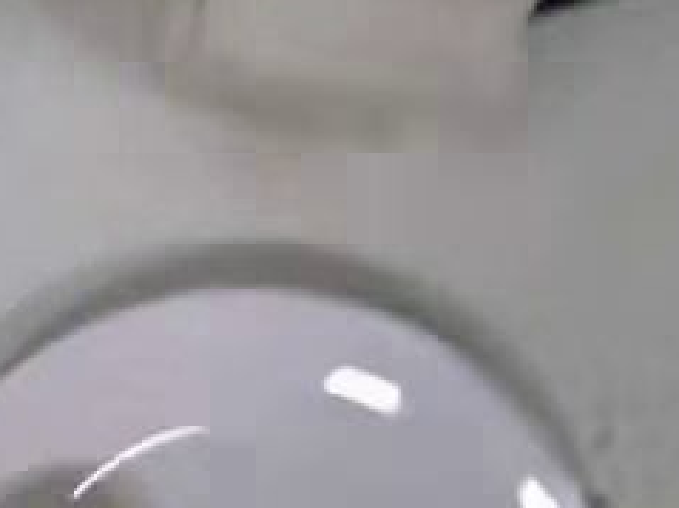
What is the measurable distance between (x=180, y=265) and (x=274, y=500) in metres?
0.11

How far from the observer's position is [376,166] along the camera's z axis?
0.43m

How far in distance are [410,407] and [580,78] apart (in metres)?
0.18

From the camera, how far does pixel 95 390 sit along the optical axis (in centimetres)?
36.6

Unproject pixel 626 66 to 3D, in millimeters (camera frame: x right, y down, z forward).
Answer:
(132, -88, 477)

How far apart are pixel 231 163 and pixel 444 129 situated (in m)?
0.10

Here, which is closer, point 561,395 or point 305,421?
point 305,421

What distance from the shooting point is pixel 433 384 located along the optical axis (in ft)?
1.32

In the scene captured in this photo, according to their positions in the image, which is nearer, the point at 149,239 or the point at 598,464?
the point at 149,239

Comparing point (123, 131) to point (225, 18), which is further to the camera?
point (123, 131)

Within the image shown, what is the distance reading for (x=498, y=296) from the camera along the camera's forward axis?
44.2 centimetres

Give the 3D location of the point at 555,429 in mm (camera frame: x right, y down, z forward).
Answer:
(95, 81, 440)

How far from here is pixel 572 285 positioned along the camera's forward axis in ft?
1.49

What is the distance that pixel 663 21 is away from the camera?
486 millimetres

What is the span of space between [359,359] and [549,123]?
151 millimetres

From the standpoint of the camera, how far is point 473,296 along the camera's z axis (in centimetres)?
43.9

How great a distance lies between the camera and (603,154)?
46.7cm

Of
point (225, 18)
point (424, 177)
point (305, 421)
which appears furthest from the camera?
point (424, 177)

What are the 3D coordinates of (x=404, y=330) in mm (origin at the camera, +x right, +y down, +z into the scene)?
(25, 32, 398)

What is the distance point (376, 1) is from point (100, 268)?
0.21m

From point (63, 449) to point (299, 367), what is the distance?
0.10m

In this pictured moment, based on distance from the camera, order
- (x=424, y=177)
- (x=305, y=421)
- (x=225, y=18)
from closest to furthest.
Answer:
1. (x=225, y=18)
2. (x=305, y=421)
3. (x=424, y=177)

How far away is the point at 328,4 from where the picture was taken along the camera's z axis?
221 millimetres
